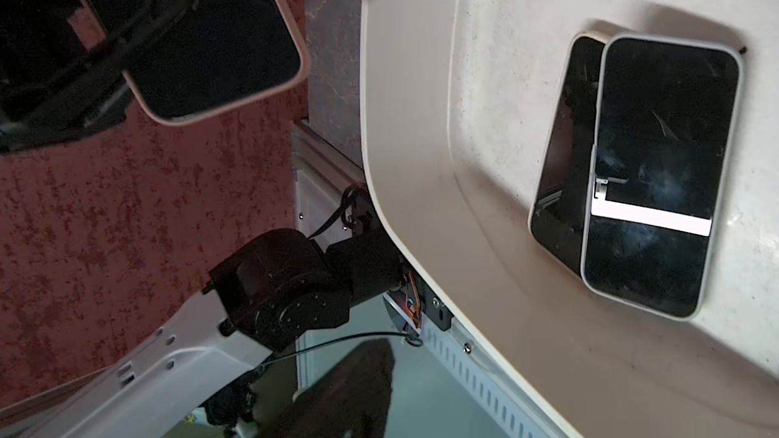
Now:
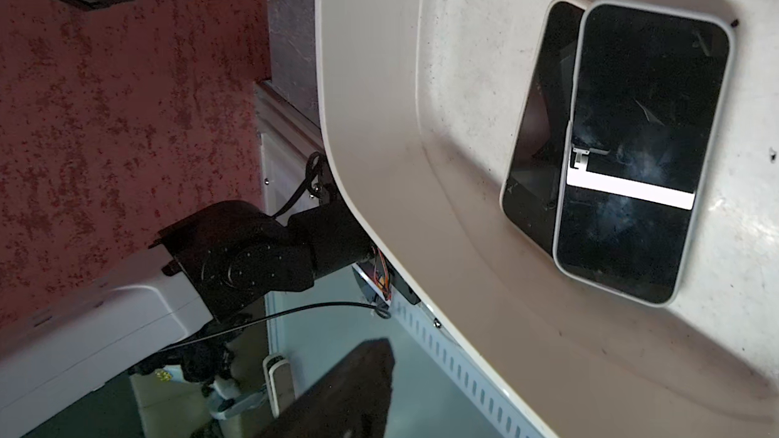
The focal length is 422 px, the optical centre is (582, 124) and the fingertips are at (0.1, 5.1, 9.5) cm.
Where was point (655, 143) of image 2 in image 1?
[674, 163]
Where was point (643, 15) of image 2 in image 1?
[659, 46]
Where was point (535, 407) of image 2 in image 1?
[567, 417]
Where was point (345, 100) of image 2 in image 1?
[383, 134]
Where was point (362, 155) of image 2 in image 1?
[399, 186]
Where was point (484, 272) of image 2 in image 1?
[516, 293]
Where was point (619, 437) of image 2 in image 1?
out of view
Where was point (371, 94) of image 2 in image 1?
[407, 128]
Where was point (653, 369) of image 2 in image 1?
[681, 382]
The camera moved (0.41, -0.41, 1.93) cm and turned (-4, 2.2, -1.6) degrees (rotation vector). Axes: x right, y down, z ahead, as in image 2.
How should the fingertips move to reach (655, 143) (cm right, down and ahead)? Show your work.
Match in image 1: (674, 163)
Lens distortion: small
Corrected for the turn = (674, 163) rotated by (4, -2.2, 1.6) degrees = (656, 136)
Shift in y = 136 - 143 = -7 px, too small to triangulate
Depth ≈ 21.3 cm
Right of the camera = (x - centre x) × depth / focal length = (655 - 582) × 21.3 / 422 = 3.7 cm
Down from the camera = (y - centre y) × depth / focal length = (143 - 124) × 21.3 / 422 = 1.0 cm
From the fingertips = (right, down, depth) - fingertips = (3.7, 1.0, 21.3) - (0.1, 5.1, 9.5) = (3.6, -4.1, 11.8) cm
Between the fingers? no
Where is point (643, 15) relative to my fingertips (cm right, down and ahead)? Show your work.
Match in image 1: (659, 46)
Lens distortion: small
Corrected for the turn = (659, 46) rotated by (4, -2.2, 1.6) degrees = (646, 18)
Shift in x = 646 - 643 = 3 px, too small to triangulate
Depth ≈ 19.9 cm
Right of the camera ≈ 2.9 cm
Down from the camera ≈ -4.8 cm
From the fingertips = (right, down, depth) - fingertips = (2.9, -4.8, 19.9) - (0.1, 5.1, 9.5) = (2.8, -9.9, 10.4) cm
Between the fingers? no
